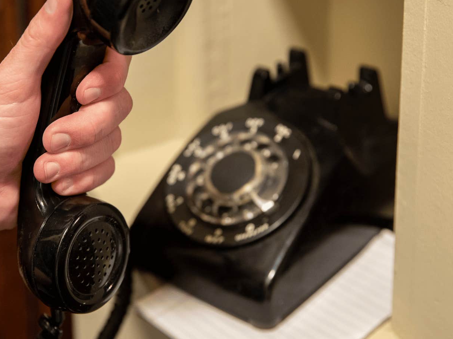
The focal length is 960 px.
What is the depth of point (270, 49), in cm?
78.6
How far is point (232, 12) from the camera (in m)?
0.752
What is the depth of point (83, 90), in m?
0.510
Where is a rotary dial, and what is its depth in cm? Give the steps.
Location: (238, 181)
Opposite edges: (173, 219), (305, 140)
Size in pixels = √((305 − 173)² + (219 − 140)²) = 154 px
Physical size ≈ 10.0 cm
Depth = focal length × physical size / size in pixels = 960 × 10.0 / 154 = 62.3 cm
